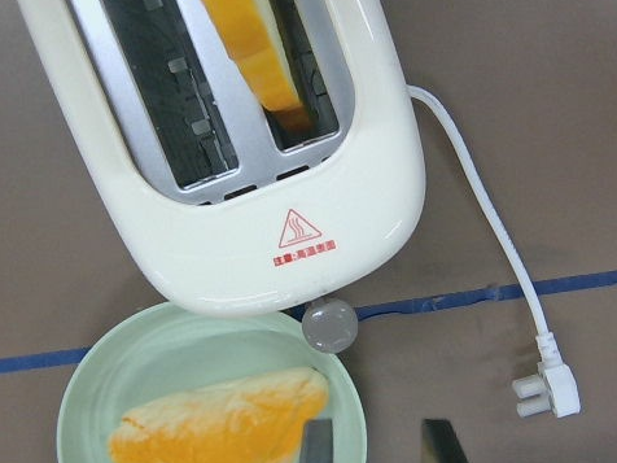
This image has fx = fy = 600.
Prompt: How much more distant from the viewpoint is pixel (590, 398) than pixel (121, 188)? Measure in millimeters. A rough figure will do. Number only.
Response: 168

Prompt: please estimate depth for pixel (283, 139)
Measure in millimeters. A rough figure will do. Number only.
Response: 246

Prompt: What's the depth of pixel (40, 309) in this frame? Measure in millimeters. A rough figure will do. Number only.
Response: 404

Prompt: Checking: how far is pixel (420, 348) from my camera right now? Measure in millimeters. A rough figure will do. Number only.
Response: 404

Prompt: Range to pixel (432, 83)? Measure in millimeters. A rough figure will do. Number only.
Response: 383

